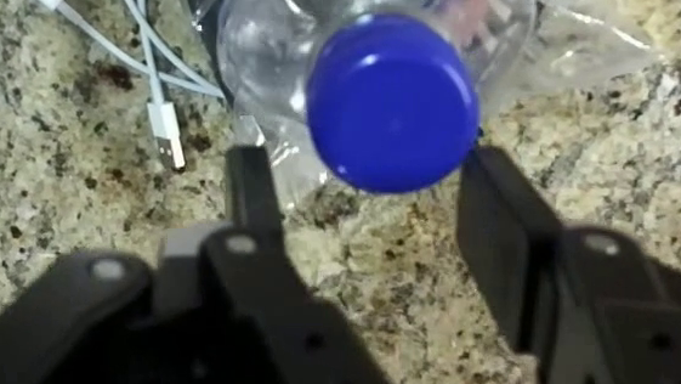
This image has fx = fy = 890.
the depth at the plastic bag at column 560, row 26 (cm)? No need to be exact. 33 cm
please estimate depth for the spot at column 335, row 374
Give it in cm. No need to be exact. 10 cm
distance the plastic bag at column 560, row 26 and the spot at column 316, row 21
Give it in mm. 158 mm
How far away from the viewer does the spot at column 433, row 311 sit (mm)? 390 mm
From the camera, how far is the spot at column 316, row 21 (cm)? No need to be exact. 20 cm
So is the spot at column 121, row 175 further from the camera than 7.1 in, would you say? yes
